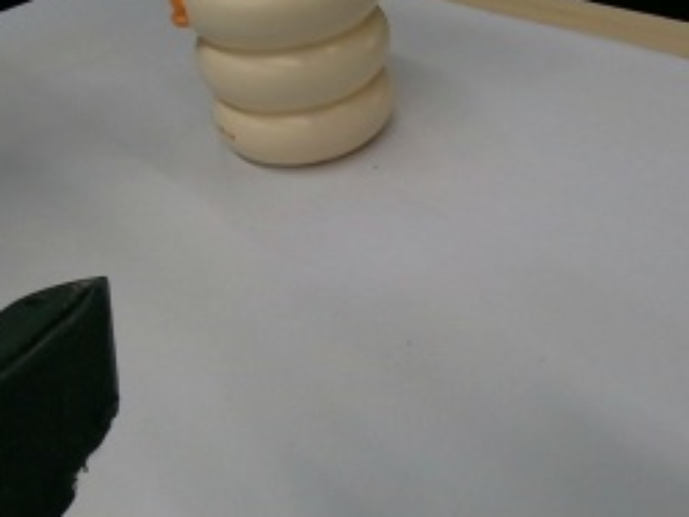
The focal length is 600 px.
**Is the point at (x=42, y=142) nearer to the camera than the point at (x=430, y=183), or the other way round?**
The point at (x=430, y=183)

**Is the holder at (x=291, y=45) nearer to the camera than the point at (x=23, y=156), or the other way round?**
The holder at (x=291, y=45)

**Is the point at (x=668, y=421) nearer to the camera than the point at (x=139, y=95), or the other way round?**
The point at (x=668, y=421)

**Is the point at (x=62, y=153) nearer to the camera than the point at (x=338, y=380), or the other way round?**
The point at (x=338, y=380)

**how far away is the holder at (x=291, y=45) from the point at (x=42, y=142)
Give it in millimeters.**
198 millimeters

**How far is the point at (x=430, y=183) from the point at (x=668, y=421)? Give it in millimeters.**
153 millimeters

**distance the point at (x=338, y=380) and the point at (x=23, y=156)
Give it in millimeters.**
265 millimeters

